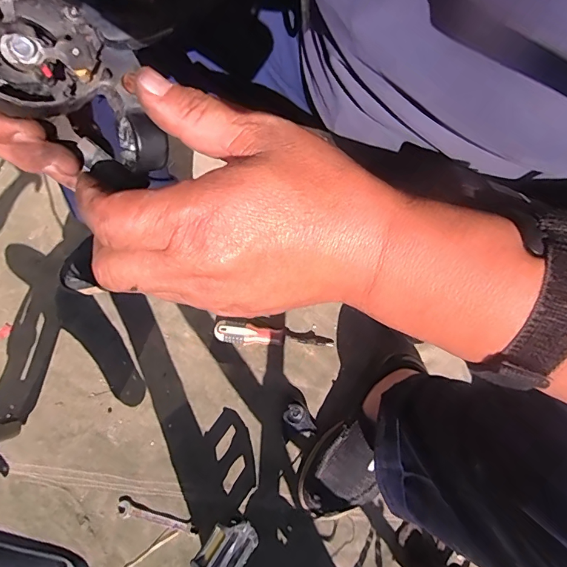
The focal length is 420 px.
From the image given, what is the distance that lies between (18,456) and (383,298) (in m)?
0.669

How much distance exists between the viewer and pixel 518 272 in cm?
16.3

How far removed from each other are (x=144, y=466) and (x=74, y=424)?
0.132m

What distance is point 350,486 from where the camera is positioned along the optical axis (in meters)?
0.557

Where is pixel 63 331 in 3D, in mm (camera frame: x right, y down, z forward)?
(-369, 80, 702)

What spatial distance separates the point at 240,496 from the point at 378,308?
1.672 ft

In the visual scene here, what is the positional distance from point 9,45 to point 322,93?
209 millimetres

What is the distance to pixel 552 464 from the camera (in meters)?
0.252

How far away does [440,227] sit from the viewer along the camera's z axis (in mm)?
171

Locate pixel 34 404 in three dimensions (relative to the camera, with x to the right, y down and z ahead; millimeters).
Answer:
(-391, 189, 655)

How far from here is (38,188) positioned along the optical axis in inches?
31.59

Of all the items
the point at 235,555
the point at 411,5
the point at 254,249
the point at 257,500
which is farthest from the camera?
the point at 257,500

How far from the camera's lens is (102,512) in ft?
1.948

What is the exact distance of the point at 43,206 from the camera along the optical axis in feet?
2.585

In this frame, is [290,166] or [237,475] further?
[237,475]

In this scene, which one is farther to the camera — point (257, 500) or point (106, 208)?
point (257, 500)

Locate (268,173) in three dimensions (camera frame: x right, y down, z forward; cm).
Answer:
(-0.6, -4.4, 16.6)

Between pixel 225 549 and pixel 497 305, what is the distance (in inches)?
18.44

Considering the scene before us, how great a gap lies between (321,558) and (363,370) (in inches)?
10.26

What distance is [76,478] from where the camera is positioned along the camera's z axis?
2.002 ft

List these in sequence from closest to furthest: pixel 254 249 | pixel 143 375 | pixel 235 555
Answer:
pixel 254 249
pixel 235 555
pixel 143 375

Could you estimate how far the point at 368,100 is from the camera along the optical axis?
28.4cm

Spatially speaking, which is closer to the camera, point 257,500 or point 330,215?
point 330,215
